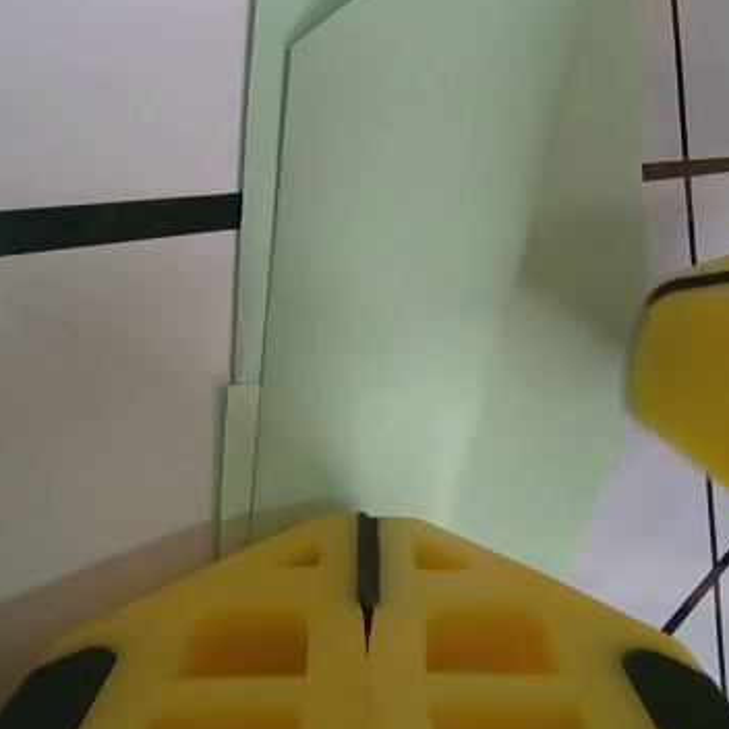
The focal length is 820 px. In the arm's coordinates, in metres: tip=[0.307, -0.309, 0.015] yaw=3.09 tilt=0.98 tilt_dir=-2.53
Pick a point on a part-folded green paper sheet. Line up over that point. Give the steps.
Part-folded green paper sheet: pixel (440, 276)
Where the gripper would land: (313, 544)
Gap right in the picture: about 0.024 m
Gap up in the picture: about 0.034 m
Picture right, in the arm's axes = (cos(yaw), sin(yaw)) = (cos(3.09), sin(3.09)) = (-0.999, 0.052)
Picture up, in the arm's axes = (-sin(yaw), cos(yaw)) = (-0.052, -0.999)
Move = gap right * picture right + gap up * picture up = 0.024 * (-0.999, 0.052) + 0.034 * (-0.052, -0.999) = (-0.026, -0.033) m
Goal = tip + move = (0.307, -0.309) + (-0.026, -0.033) = (0.281, -0.342) m
Length of the move = sqrt((-0.026)^2 + (-0.033)^2) = 0.042 m
Already lined up (within 0.02 m)? 0.042 >= 0.02, so no
